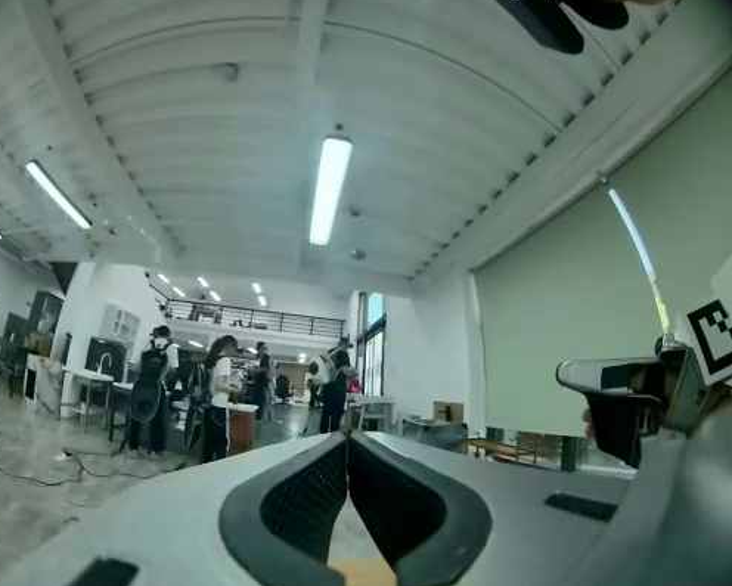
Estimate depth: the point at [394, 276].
Depth: 365 centimetres.
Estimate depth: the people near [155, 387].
Depth: 167 centimetres.
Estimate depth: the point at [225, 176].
Depth: 181 centimetres.
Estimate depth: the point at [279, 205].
Depth: 224 centimetres.
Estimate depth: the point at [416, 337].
Depth: 345 centimetres.
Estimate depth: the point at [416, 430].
Depth: 193 centimetres.
